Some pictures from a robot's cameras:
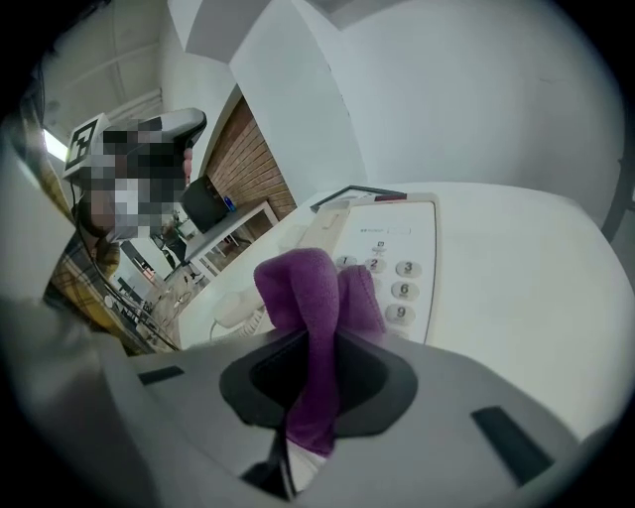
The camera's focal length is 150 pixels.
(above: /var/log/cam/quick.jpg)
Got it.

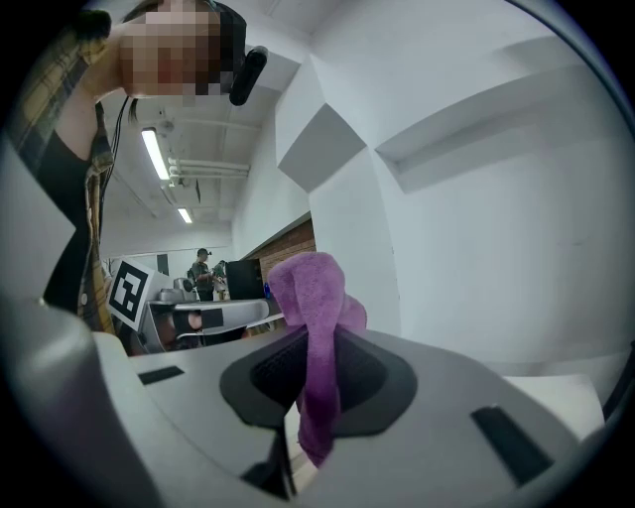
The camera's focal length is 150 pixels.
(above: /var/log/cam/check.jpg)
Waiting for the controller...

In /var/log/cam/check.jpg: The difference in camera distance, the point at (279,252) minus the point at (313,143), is 1.244 m.
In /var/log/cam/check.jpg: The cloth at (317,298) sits 0.099 m from the camera.
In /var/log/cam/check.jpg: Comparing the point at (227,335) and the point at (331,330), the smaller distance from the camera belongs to the point at (331,330).
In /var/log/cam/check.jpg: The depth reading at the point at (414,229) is 0.523 m.
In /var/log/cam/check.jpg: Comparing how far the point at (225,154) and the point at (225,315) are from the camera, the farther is the point at (225,154).
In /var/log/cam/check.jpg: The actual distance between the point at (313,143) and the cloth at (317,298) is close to 0.619 m.
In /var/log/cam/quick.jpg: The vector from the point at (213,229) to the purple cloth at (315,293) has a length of 1.561 m.
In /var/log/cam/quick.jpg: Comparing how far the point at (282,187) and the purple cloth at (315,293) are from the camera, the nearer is the purple cloth at (315,293).
